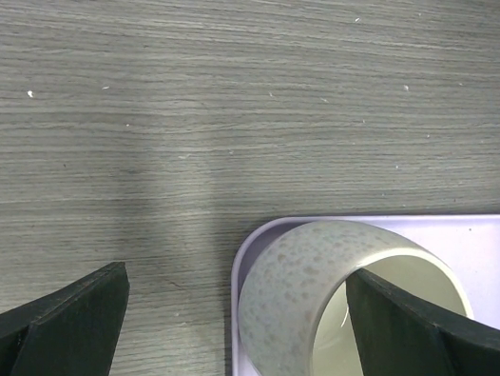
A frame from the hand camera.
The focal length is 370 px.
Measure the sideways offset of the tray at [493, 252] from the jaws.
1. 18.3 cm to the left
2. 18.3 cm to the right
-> 2
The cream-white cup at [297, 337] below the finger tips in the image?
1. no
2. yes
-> 2
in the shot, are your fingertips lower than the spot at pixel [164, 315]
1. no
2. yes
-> 1
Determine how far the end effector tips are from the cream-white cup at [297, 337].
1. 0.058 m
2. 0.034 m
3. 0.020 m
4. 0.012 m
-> 2
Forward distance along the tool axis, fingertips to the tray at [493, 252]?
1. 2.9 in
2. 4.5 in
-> 1
